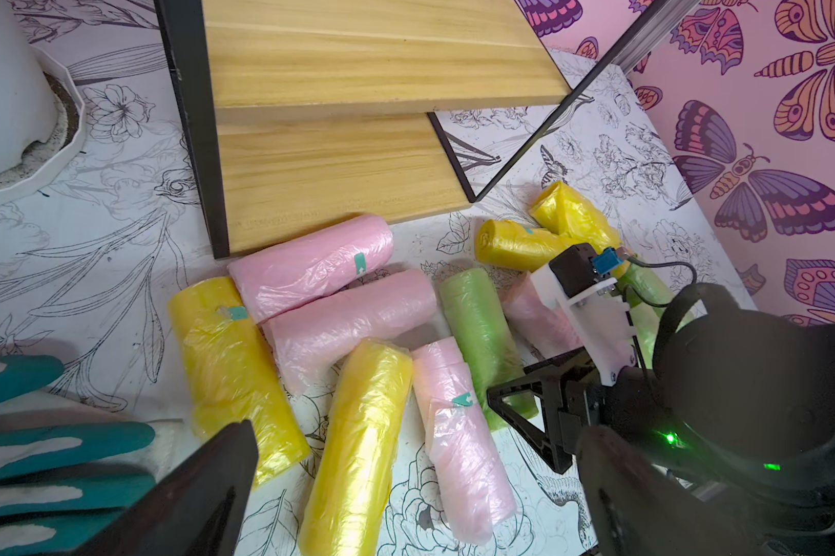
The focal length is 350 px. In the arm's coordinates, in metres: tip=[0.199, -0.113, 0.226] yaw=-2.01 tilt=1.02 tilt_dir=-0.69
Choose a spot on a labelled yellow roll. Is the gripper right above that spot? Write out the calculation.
Labelled yellow roll: pixel (515, 248)
Spot straight below the gripper: (314, 451)
Offset right in the image ≈ 0.187 m
Offset up in the image ≈ 0.187 m
Image right, in the arm's axes = (cos(yaw), sin(yaw)) = (cos(-2.01), sin(-2.01)) = (-0.425, -0.905)
Image up, in the arm's axes = (-sin(yaw), cos(yaw)) = (0.905, -0.425)
Move = offset right × image right + offset up × image up = 0.187 × (-0.425, -0.905) + 0.187 × (0.905, -0.425) = (0.090, -0.249) m
Goal = tip + move = (0.199, -0.113) + (0.090, -0.249) = (0.289, -0.362) m
Length of the move = √(0.090² + (-0.249)²) = 0.265 m
Lined up (within 0.02 m)? 0.265 ≥ 0.02, so no
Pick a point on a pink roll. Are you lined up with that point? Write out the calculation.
Pink roll: pixel (297, 271)
Spot straight below the gripper: (314, 451)
Offset right in the image ≈ -0.037 m
Offset up in the image ≈ 0.121 m
Image right, in the arm's axes = (cos(yaw), sin(yaw)) = (cos(-2.01), sin(-2.01)) = (-0.425, -0.905)
Image up, in the arm's axes = (-sin(yaw), cos(yaw)) = (0.905, -0.425)
Move = offset right × image right + offset up × image up = -0.037 × (-0.425, -0.905) + 0.121 × (0.905, -0.425) = (0.125, -0.018) m
Goal = tip + move = (0.199, -0.113) + (0.125, -0.018) = (0.324, -0.131) m
Length of the move = √(0.125² + (-0.018)²) = 0.126 m
Lined up (within 0.02 m)? 0.126 ≥ 0.02, so no
